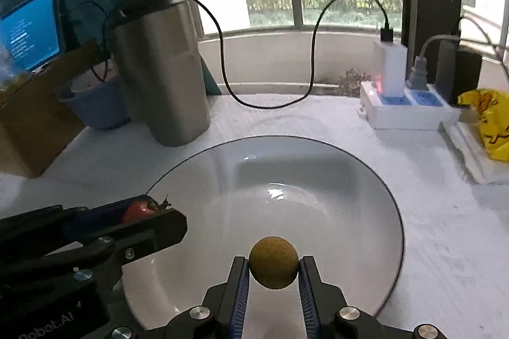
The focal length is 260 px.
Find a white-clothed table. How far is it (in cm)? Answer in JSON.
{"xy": [466, 257], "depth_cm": 14.2}
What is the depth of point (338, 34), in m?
1.408
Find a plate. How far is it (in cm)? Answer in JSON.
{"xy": [378, 190], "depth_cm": 16.1}
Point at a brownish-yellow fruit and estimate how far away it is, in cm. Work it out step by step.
Pixel: (273, 263)
Opposite edges: (273, 236), (273, 289)
Apparent span = 289 − 236 = 53 px
Real span ≈ 2.5 cm
Distance from the camera = focal length × real span / apparent span = 260 × 2.5 / 53 = 12.3 cm
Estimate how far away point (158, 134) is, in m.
0.268
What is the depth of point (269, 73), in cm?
174.1
